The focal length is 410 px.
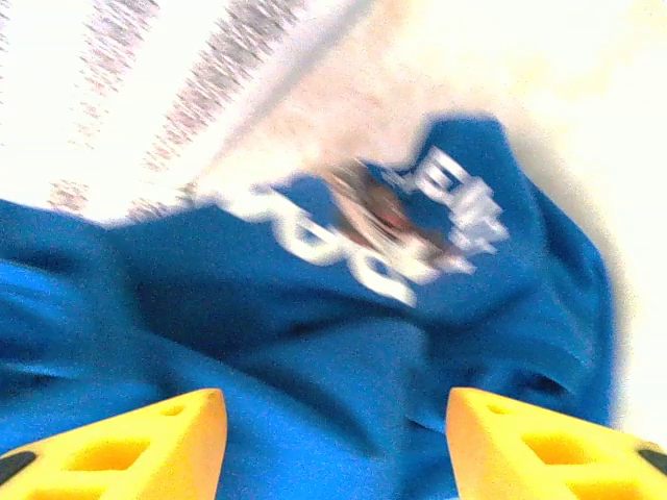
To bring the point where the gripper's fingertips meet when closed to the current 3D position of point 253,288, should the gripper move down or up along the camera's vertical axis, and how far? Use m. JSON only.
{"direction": "up", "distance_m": 0.024}

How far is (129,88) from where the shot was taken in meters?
0.599

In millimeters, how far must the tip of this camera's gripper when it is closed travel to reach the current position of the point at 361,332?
50

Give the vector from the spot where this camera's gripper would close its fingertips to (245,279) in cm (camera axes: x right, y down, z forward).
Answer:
(-3.1, -2.7, 4.9)

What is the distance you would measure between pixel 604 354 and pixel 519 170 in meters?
0.105

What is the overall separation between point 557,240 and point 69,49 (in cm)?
61.6

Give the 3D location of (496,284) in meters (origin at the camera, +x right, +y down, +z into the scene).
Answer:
(0.077, 0.014, 0.193)

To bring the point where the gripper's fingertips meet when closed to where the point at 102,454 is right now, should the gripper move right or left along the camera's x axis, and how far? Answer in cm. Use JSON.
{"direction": "left", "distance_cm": 4.1}

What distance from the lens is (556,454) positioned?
2.83 inches

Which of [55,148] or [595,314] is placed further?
[55,148]

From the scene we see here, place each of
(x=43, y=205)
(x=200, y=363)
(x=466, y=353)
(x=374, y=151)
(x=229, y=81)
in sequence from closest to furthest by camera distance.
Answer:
(x=200, y=363), (x=466, y=353), (x=374, y=151), (x=229, y=81), (x=43, y=205)

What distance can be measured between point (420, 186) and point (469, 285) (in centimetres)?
10.3

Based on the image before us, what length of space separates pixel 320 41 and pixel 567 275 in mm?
440

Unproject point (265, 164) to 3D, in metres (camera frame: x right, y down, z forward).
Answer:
(-0.096, -0.127, 0.575)

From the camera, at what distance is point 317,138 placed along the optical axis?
478 mm

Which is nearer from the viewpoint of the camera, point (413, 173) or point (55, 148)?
point (413, 173)

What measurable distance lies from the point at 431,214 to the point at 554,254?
74 millimetres

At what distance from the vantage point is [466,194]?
249 millimetres

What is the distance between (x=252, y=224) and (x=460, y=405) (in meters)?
0.094

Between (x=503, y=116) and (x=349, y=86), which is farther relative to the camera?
(x=349, y=86)

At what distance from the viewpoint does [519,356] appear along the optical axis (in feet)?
0.595

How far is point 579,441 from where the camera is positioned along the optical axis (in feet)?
0.227

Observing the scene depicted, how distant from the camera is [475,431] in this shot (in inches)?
3.06

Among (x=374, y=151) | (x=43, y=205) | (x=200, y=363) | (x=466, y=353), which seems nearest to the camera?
(x=200, y=363)

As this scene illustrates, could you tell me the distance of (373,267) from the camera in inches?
6.30

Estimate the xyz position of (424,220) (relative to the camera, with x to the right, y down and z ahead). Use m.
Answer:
(0.056, -0.021, 0.254)

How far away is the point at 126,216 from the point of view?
2.623 ft
